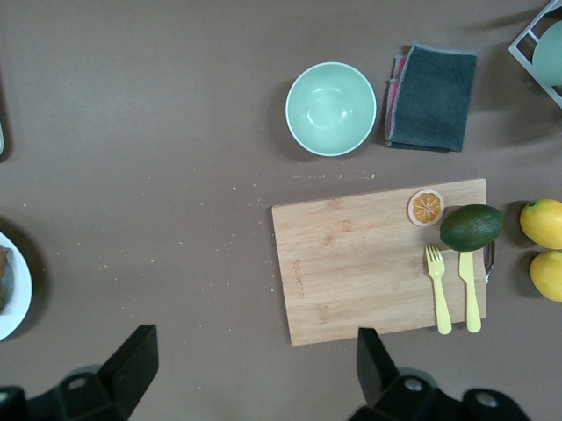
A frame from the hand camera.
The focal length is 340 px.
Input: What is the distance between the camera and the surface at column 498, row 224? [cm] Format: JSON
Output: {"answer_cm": 46}
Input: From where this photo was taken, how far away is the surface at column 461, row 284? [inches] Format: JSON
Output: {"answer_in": 21}
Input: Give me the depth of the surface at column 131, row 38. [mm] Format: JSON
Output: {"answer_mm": 470}
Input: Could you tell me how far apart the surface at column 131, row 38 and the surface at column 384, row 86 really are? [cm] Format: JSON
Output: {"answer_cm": 36}
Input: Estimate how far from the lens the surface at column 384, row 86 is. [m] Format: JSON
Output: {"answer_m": 0.49}
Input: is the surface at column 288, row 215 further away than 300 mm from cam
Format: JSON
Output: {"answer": true}
